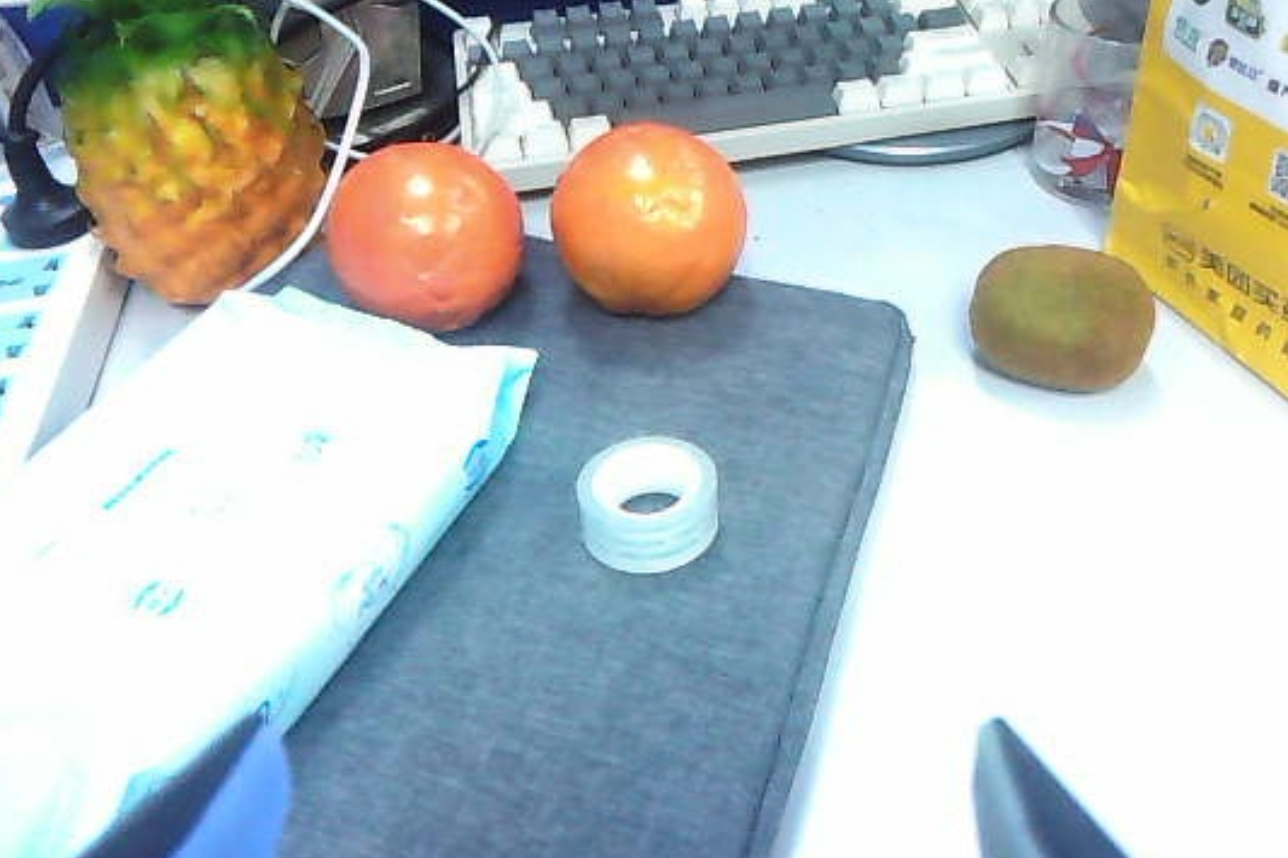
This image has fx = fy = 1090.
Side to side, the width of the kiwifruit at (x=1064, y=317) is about 7.0 centimeters.
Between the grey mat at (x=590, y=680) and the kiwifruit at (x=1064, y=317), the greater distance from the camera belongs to the kiwifruit.
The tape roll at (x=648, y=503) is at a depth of 37.5 centimeters.
